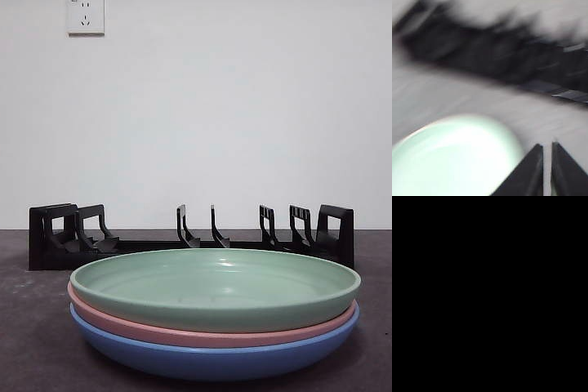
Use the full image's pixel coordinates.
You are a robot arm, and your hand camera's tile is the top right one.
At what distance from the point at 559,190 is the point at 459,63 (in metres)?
0.492

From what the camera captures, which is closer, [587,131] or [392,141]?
[587,131]

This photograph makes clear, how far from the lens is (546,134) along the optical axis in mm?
468

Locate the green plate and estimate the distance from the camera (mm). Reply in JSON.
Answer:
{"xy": [436, 181], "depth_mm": 462}

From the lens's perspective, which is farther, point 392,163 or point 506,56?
point 506,56

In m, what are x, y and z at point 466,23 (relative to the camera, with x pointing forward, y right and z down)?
(0.641, -0.047, -0.145)

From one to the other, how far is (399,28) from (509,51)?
0.641 ft

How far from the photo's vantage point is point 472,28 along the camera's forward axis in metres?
0.621

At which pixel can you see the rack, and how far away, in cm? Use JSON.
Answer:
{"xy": [519, 59], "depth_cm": 53.3}

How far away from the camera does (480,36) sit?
0.598m

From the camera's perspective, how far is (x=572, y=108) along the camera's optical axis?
0.481m

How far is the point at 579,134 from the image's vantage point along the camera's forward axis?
45.5 centimetres

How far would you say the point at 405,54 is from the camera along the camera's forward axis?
589mm

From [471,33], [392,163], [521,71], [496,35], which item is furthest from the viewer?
[471,33]

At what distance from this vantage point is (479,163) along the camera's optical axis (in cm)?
45.9

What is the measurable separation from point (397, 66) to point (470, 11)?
7.05 inches

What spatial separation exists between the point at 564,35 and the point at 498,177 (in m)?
0.284

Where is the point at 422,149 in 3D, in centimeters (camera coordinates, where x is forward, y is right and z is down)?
(49.1, -9.4, 7.3)

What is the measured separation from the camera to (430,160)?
1.583ft
